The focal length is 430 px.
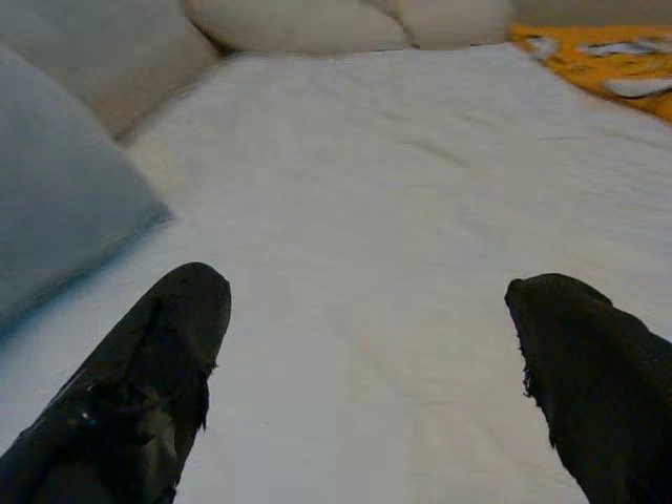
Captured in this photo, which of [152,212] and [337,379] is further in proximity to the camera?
[152,212]

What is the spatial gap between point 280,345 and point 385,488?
12.0 centimetres

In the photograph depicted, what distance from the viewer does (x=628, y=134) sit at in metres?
0.581

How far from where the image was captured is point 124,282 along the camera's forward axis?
0.368 m

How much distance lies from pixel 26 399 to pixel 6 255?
0.322ft

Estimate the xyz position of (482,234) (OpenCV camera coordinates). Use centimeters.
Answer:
(14.4, -1.5, 41.8)

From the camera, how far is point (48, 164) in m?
0.327

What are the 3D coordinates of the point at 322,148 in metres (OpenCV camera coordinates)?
(-0.019, -0.139, 0.580)

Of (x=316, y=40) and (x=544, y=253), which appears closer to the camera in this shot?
(x=544, y=253)

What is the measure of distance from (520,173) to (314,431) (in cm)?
40.0

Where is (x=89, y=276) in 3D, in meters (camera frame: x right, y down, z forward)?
(-0.219, 0.024, 0.373)

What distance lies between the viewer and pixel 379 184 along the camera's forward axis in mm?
501

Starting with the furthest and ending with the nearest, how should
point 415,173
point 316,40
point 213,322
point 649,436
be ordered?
1. point 316,40
2. point 415,173
3. point 213,322
4. point 649,436

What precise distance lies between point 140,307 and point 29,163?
31.9 centimetres

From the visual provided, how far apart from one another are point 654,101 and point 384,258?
526 millimetres

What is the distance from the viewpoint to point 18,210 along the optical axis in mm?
299

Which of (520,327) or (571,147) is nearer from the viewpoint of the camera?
(520,327)

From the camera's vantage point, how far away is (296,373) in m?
0.293

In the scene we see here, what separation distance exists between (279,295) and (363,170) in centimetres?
23.7

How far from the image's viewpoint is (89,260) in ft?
1.166

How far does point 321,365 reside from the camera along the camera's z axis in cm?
29.8

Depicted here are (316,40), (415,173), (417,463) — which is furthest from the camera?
(316,40)

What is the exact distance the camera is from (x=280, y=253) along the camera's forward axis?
15.72 inches
